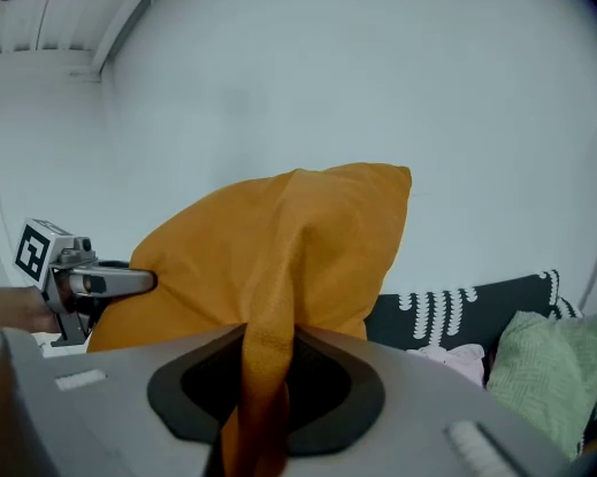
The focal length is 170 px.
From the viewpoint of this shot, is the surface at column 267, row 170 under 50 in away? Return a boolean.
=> True
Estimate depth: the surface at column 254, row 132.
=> Roughly 58 cm from the viewpoint.
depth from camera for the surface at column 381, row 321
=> Depth: 62 cm.
